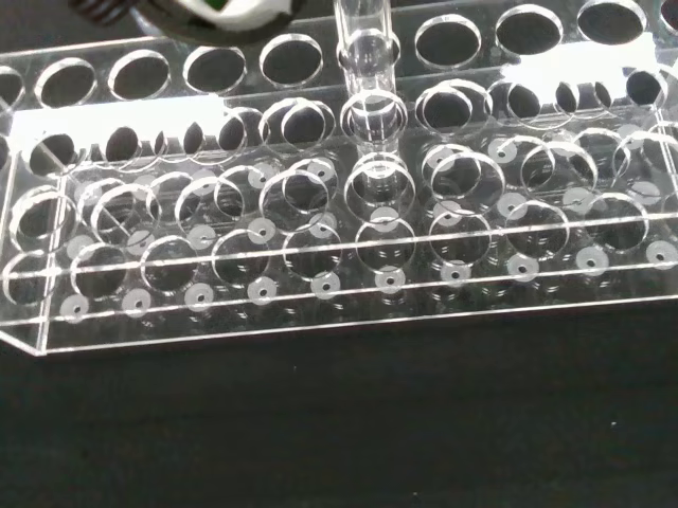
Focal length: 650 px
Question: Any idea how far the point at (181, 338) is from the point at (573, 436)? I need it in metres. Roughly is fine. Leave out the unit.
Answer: 0.14

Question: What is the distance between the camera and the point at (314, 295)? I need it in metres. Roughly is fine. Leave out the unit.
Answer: 0.24

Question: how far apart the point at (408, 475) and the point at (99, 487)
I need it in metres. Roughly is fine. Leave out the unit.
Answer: 0.11

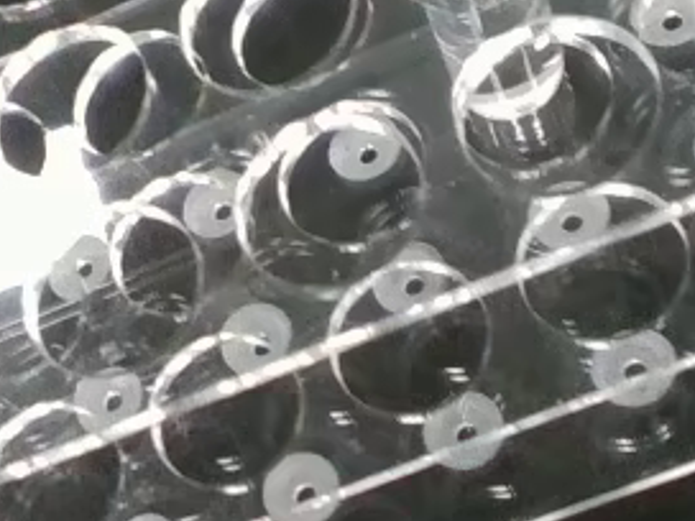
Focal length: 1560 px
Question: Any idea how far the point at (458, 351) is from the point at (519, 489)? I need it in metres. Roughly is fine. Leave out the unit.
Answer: 0.02

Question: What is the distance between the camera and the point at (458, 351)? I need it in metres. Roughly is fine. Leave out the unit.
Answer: 0.22

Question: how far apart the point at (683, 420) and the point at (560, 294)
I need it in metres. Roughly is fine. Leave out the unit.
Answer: 0.02

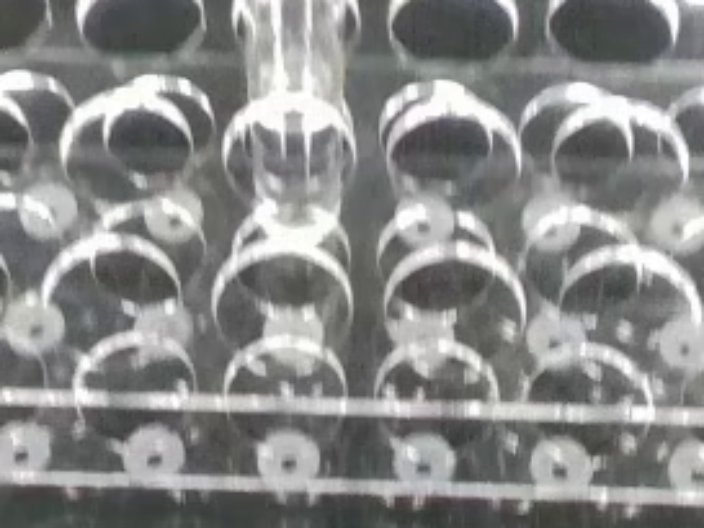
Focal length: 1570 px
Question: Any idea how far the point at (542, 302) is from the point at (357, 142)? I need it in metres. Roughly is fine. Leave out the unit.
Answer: 0.04

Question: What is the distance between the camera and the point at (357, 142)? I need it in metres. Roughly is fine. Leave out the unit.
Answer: 0.25

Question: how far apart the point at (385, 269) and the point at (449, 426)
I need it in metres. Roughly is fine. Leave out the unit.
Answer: 0.04

